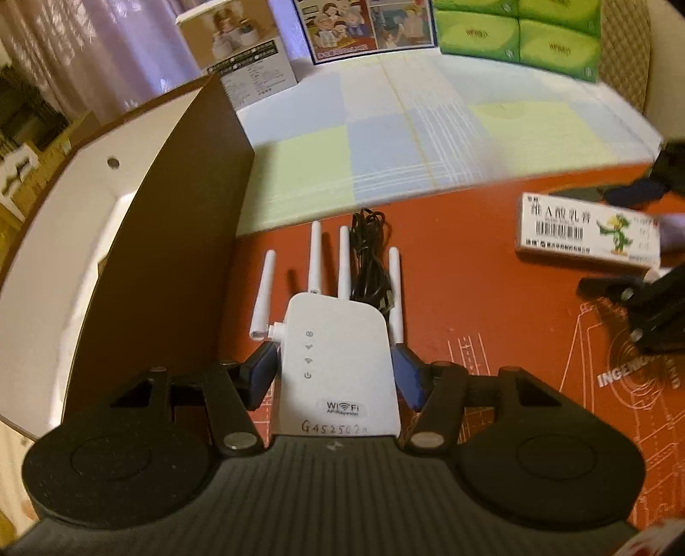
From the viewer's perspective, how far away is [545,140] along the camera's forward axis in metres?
0.264

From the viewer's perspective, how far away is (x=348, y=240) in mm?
220

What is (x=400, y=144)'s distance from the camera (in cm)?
30.5

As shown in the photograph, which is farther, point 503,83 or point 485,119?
point 503,83

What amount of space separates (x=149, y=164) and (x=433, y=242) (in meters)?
0.361

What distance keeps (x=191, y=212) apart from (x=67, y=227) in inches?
9.81

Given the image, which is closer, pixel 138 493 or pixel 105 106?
pixel 138 493

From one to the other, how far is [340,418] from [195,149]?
22.0 centimetres

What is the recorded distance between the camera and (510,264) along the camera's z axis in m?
0.207

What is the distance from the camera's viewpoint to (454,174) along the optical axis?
0.875 feet

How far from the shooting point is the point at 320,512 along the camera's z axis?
0.138 ft

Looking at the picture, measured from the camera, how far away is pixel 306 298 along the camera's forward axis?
16.5cm

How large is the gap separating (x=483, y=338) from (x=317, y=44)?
1.718 feet

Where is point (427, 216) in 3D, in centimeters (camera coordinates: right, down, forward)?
(7.5, -4.5, 24.9)

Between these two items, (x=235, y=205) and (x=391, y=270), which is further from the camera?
(x=235, y=205)

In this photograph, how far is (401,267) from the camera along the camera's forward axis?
0.756 feet

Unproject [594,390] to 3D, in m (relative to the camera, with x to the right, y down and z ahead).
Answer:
(0.165, 0.076, 0.142)
